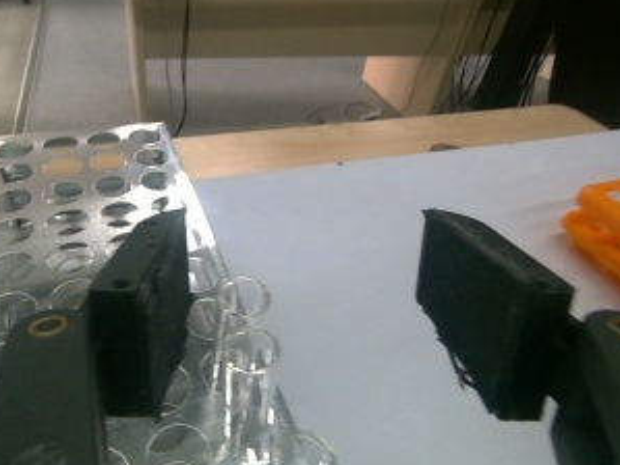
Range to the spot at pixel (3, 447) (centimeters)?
4.2
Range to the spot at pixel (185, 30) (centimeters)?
133.5
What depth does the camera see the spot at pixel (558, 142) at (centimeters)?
50.4
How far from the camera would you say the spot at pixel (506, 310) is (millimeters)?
78
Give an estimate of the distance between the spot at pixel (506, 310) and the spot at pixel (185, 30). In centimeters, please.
146.4
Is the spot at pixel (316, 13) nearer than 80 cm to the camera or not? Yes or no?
no
